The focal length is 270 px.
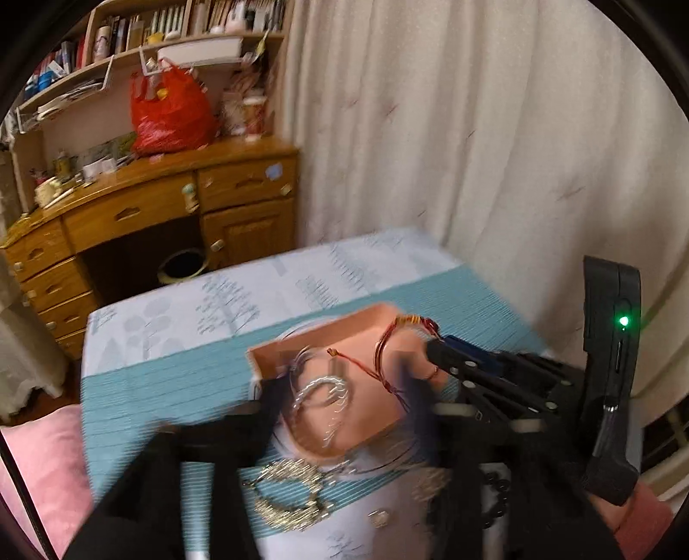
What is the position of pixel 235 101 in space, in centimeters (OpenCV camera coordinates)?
(-45.7, -81.1, 84.5)

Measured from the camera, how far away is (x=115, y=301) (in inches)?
31.80

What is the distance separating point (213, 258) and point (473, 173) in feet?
2.80

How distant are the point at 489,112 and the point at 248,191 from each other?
731 mm

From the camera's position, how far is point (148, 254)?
0.93 m

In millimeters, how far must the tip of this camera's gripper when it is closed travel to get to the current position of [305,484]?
162

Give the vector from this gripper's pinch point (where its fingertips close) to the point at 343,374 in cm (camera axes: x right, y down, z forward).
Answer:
(0.1, 6.0, 16.1)

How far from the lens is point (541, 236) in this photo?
1.074 feet

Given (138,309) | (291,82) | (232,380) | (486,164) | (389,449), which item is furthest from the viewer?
(291,82)

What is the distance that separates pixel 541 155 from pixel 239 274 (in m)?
0.51

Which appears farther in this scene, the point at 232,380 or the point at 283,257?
the point at 283,257

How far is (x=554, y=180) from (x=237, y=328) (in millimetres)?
498

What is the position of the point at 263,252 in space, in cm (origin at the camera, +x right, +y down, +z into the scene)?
(-30.4, -15.1, 97.9)

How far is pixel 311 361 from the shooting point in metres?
0.30

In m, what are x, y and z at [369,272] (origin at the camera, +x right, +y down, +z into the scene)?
(0.044, -0.031, 0.436)

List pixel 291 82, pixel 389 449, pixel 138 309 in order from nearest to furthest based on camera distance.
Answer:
1. pixel 389 449
2. pixel 138 309
3. pixel 291 82

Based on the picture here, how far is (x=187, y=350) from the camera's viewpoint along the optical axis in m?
0.28

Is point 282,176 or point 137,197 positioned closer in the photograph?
point 137,197

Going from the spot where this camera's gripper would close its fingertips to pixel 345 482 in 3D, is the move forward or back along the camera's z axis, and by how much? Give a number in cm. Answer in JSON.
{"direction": "forward", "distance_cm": 7.3}

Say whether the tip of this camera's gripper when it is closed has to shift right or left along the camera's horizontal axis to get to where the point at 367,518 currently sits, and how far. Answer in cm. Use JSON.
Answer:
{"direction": "right", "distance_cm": 2.3}

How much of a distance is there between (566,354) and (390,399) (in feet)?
1.11

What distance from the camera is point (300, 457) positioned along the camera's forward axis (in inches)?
8.53

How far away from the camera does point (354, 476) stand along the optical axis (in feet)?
0.69

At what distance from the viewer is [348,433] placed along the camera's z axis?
241 millimetres

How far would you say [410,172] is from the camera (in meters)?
0.55

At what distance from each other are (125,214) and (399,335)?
2.751 ft

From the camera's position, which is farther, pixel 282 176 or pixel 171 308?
pixel 282 176
